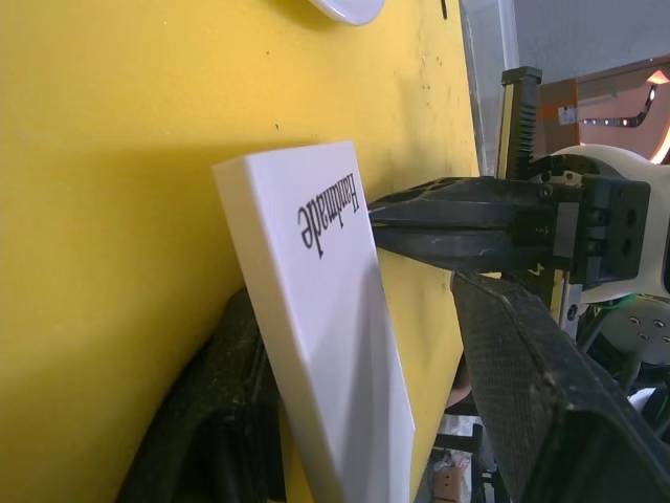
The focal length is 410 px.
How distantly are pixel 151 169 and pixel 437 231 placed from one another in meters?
0.081

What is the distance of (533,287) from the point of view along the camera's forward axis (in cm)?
15.1

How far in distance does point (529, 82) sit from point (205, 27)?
0.437ft

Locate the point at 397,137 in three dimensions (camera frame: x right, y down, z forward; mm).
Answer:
(27, -47, 171)

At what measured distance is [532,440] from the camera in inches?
2.39

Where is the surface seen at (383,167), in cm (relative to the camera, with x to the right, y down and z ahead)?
(1.9, -3.2, 15.5)

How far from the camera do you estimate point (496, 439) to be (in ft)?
0.239

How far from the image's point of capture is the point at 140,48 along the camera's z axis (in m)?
0.064

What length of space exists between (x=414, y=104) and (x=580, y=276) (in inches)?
4.29

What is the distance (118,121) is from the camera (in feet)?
0.200

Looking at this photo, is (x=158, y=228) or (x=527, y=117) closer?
(x=158, y=228)

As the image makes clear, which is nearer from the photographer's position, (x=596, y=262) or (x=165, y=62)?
(x=165, y=62)

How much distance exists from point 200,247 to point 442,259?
0.249 feet

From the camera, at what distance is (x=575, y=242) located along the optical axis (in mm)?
133

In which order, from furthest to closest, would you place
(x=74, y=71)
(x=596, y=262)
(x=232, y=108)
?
(x=596, y=262)
(x=232, y=108)
(x=74, y=71)

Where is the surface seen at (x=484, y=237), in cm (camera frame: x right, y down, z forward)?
(4.7, -0.4, 12.8)

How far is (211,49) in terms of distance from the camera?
0.077m

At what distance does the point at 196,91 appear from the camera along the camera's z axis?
0.074 m

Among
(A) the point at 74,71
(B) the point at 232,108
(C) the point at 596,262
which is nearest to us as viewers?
(A) the point at 74,71

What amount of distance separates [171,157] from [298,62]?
50 mm

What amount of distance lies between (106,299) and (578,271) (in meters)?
0.139

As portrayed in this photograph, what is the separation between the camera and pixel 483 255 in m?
0.129
